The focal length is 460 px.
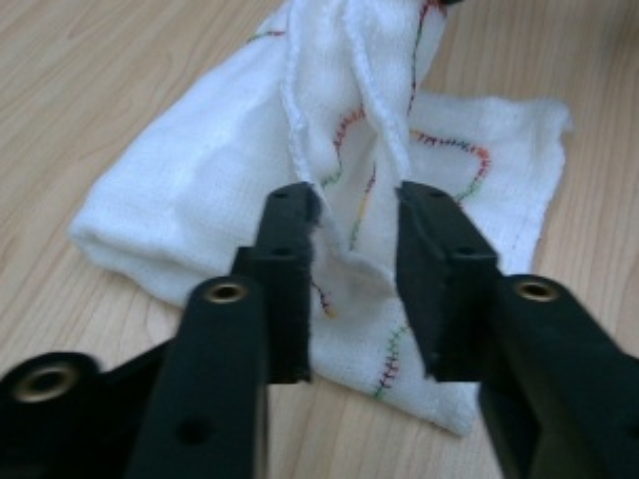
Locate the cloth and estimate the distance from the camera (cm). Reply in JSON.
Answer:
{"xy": [342, 140], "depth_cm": 11.5}

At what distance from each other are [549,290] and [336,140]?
0.062m

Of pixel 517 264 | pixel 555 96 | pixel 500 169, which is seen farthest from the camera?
pixel 555 96

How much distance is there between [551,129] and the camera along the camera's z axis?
197 mm

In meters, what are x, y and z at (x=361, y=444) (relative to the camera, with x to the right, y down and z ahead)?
(0.013, 0.063, 0.140)

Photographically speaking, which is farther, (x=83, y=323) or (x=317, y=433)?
(x=83, y=323)

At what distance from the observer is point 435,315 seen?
0.082 meters

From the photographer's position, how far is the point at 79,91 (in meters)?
0.229

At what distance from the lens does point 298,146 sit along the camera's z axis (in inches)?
4.32

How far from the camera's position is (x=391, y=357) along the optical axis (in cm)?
14.4

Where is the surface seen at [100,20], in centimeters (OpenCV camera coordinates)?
(-12.5, -12.5, 25.9)

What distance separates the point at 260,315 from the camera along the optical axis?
0.226ft

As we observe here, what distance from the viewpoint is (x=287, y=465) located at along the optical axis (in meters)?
0.138

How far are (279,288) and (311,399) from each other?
3.25 inches

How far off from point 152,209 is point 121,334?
0.046 metres

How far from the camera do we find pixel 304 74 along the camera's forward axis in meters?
0.120

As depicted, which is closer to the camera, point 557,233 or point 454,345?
point 454,345

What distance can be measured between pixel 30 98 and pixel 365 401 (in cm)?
21.7
